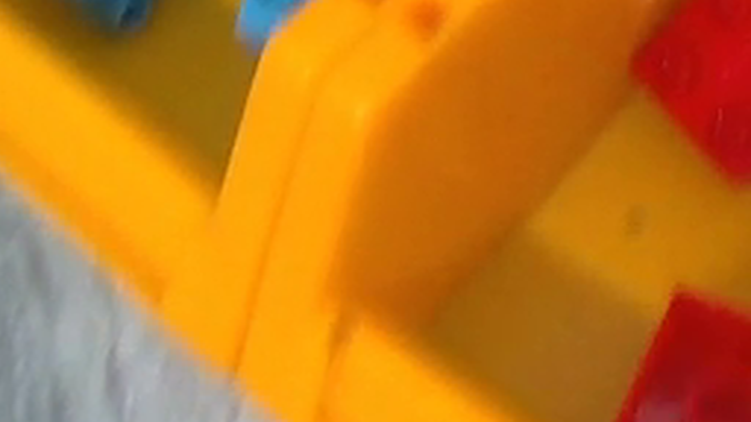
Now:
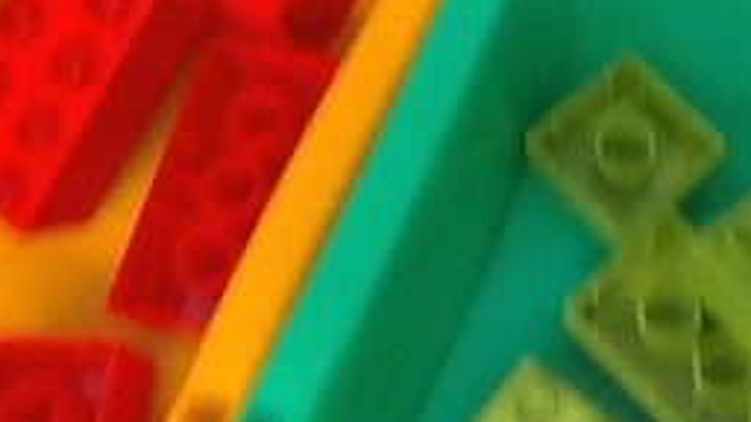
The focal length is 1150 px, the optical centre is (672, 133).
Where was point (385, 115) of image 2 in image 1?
out of view
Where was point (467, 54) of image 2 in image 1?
out of view
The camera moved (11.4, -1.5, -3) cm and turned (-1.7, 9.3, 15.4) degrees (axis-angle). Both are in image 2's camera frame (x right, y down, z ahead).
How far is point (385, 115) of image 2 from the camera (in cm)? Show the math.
Same point in image 1: out of view, so can't triangulate
Estimated depth ≈ 19.4 cm
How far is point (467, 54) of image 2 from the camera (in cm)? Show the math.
Same point in image 1: out of view, so can't triangulate
Estimated depth ≈ 19.6 cm
